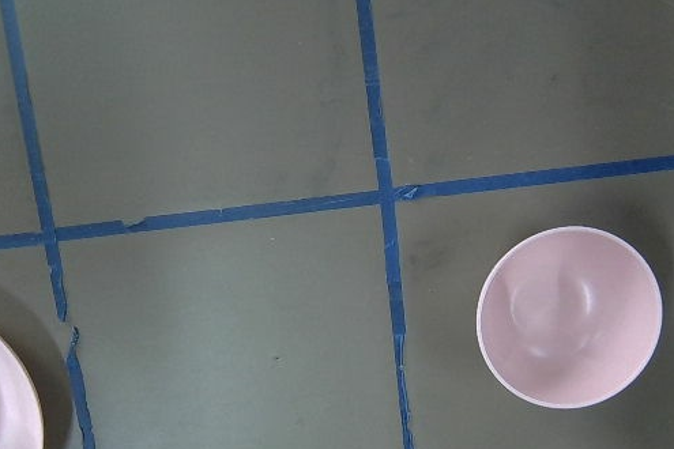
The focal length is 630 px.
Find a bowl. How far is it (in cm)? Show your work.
Pixel: (571, 306)
Opposite edges: (569, 226), (569, 407)
Span in the image = 407 − 226 = 181 px
Actual span ≈ 11.9 cm
Depth = focal length × actual span ÷ span in the image = 630 × 11.9 ÷ 181 = 41.4 cm
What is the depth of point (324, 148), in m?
0.44
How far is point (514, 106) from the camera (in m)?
0.43
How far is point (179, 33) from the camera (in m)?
0.42
